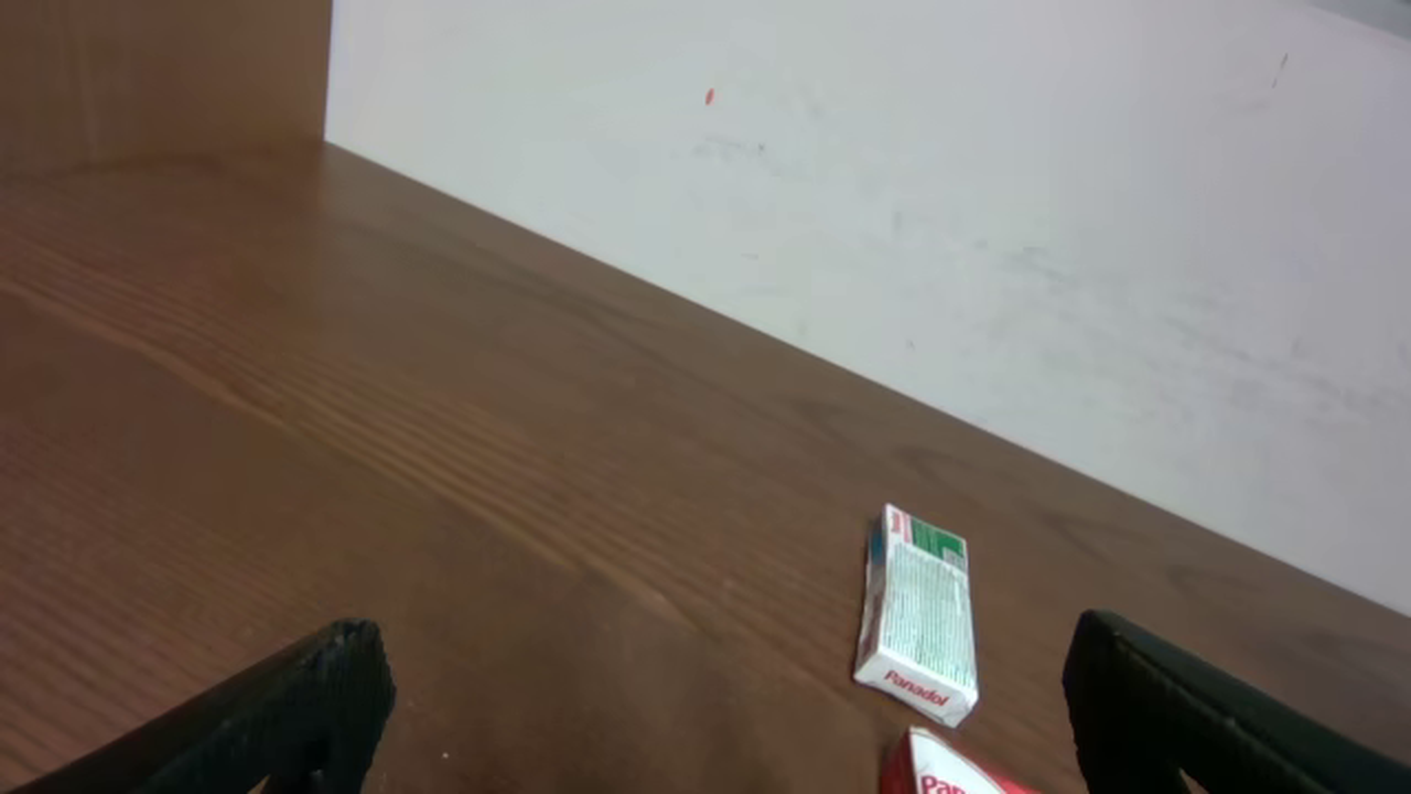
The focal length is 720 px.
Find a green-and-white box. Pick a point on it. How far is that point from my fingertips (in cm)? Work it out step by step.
Where the fingertips would meet: pixel (703, 652), depth ~ 9.5 cm
Green-and-white box: pixel (918, 627), depth ~ 33.0 cm
Ahead = object depth - fingertip depth = 33.0 - 9.5 = 23.5 cm
Right of the fingertips ~ 9.7 cm
Down from the fingertips ~ 7.2 cm
Straight-line distance = sqrt(ahead**2 + right**2 + down**2) = sqrt(23.5**2 + 9.7**2 + 7.2**2) = 26.4 cm
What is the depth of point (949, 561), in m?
0.38
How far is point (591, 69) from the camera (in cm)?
58.7
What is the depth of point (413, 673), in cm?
26.4
